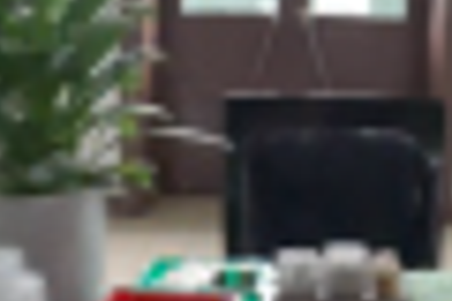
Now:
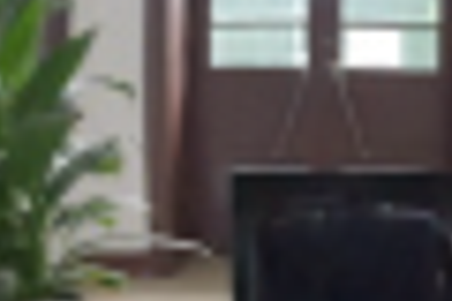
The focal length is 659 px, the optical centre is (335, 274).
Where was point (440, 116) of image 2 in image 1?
[407, 60]
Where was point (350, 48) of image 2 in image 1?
out of view
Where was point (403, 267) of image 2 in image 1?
[383, 181]
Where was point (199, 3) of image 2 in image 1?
out of view
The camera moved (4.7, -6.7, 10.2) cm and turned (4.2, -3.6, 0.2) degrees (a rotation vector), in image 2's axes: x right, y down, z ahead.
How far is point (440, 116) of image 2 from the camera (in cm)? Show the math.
Match in image 1: (407, 60)
Lens distortion: too large to triangulate
Estimated depth ≈ 373.2 cm
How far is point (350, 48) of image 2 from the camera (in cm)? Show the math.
Match in image 1: out of view, so can't triangulate
Estimated depth ≈ 362.5 cm
